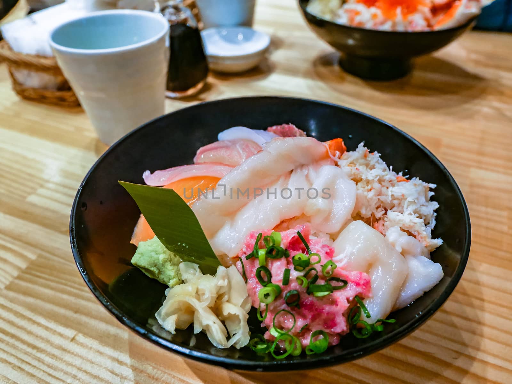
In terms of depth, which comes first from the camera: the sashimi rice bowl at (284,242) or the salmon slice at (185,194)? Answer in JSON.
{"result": "sashimi rice bowl"}
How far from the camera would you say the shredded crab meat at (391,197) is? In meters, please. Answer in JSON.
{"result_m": 0.277}
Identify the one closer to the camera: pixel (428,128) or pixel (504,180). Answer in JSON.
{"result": "pixel (504,180)"}
